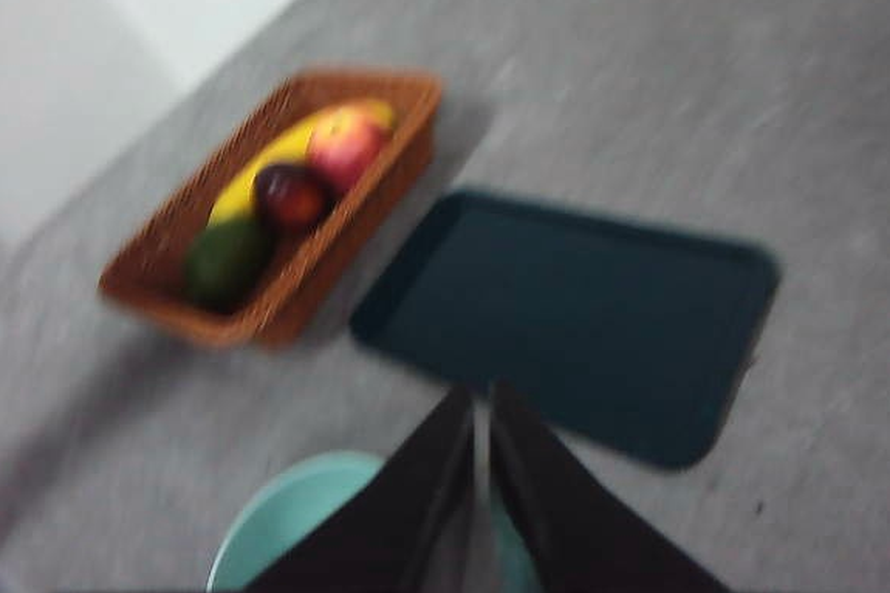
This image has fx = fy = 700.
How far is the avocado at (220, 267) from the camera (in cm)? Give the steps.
True span ≈ 7.9 cm
Edges: (196, 304), (253, 218)
Span in the image = √((253 - 196)² + (304 - 218)²) = 103 px
Distance = focal length × true span / span in the image = 700 × 7.9 / 103 = 53.7 cm
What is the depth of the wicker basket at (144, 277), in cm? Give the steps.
True span ≈ 28.0 cm
Edges: (172, 330), (417, 71)
Span in the image = √((417 - 172)² + (330 - 71)²) = 357 px
Distance = focal length × true span / span in the image = 700 × 28.0 / 357 = 54.9 cm
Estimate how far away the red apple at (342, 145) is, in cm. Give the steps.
True span ≈ 5.9 cm
Edges: (318, 172), (369, 117)
Span in the image = √((369 - 318)² + (172 - 117)²) = 75 px
Distance = focal length × true span / span in the image = 700 × 5.9 / 75 = 55.1 cm
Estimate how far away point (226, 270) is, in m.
0.533
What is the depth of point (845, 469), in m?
0.351
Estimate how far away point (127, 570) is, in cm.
44.2
